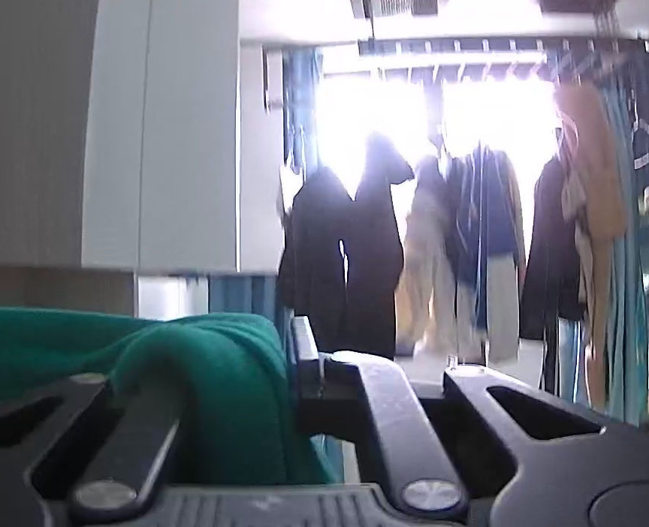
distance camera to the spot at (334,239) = 1.73 m.
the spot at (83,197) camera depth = 1.45 m.
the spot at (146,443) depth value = 0.07 m.
